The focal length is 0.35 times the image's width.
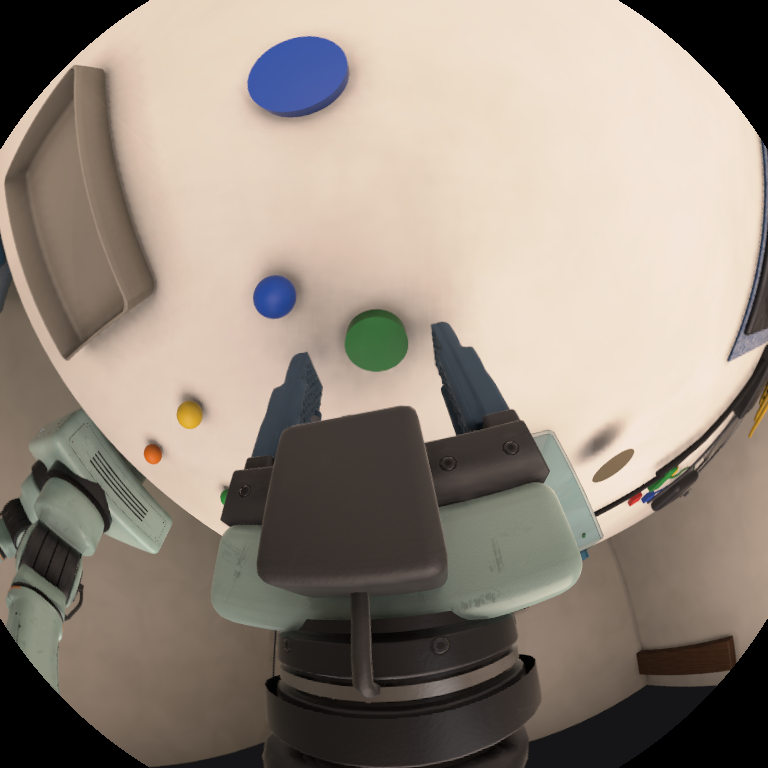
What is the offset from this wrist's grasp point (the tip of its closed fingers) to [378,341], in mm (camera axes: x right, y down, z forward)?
(3, -11, 9)

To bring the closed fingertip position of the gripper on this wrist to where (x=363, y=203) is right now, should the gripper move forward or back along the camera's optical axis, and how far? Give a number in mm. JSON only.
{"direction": "back", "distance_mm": 33}

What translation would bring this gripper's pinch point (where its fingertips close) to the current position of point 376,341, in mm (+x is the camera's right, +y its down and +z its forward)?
(2, -11, 9)

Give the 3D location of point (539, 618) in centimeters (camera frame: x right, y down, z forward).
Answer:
(136.8, 206.3, 146.1)

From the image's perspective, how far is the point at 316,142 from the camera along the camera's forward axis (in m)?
0.100

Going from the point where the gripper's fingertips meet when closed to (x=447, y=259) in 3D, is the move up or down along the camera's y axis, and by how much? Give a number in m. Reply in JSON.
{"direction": "up", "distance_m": 0.058}

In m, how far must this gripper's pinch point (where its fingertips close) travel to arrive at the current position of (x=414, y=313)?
0.040

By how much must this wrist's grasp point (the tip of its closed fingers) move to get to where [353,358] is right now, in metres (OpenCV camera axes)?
(-0.013, -0.001, 0.016)

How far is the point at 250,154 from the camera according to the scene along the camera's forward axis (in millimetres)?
98

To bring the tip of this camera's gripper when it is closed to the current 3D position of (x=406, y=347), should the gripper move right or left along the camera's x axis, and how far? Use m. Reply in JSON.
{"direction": "right", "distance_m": 0.021}

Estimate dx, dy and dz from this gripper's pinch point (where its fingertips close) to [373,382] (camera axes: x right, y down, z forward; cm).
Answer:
(-0.1, 1.5, 4.4)

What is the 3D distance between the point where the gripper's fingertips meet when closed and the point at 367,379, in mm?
45

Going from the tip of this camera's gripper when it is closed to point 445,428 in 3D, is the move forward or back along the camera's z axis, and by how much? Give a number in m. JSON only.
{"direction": "forward", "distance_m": 0.081}

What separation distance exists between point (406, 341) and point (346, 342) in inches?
1.47

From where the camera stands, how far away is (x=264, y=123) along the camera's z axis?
0.087 m

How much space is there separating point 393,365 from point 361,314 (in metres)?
0.040

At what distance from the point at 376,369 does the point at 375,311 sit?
39 millimetres

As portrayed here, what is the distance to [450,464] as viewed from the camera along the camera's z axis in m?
0.067

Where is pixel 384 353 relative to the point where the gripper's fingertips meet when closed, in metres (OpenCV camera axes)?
(0.007, -0.004, 0.015)

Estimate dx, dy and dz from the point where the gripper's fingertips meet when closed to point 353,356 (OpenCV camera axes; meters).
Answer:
(-0.013, -0.002, 0.015)
